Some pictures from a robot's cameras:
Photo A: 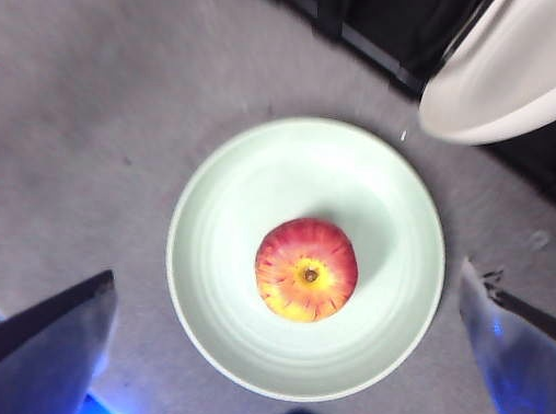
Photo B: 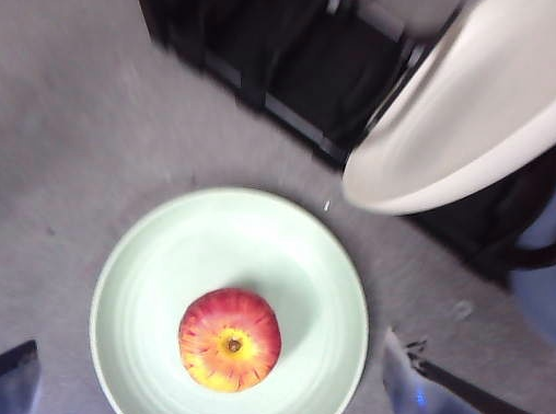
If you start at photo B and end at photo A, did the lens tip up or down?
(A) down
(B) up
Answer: (A)
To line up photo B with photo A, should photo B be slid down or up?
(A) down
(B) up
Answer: (B)
